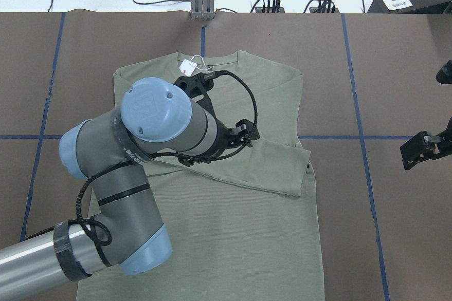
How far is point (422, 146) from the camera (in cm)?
54.6
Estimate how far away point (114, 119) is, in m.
0.46
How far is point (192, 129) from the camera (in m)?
0.47
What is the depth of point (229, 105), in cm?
92.7
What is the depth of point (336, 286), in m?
0.78
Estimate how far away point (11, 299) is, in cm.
46.5
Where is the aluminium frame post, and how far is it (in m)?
(202, 7), 0.991 m
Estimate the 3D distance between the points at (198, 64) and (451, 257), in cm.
76.8
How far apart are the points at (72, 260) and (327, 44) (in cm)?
88.6
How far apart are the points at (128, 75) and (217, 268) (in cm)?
55.1
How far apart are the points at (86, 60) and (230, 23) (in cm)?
41.4
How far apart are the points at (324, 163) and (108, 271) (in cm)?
56.3
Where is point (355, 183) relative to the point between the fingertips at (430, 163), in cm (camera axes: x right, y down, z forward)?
-4.4, 3.7, 22.0
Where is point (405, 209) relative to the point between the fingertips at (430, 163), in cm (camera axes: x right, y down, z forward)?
6.4, 9.8, 19.7
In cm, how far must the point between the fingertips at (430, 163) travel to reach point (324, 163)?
26.5
